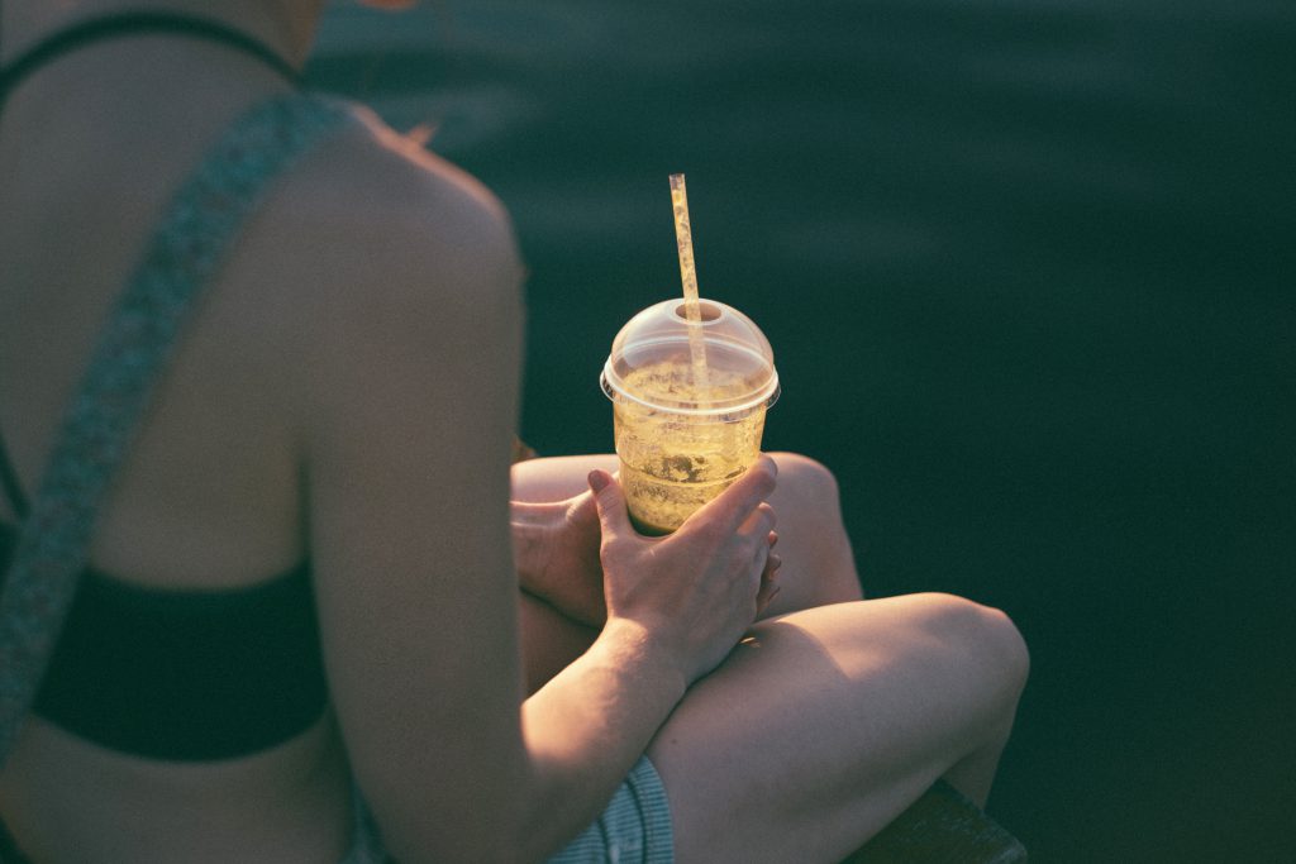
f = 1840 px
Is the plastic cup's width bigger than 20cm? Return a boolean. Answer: false
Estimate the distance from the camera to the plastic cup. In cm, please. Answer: 99.4cm
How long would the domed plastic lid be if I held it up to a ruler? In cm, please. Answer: 9.2cm
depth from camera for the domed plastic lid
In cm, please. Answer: 102.8cm
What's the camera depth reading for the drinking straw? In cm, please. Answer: 101.9cm
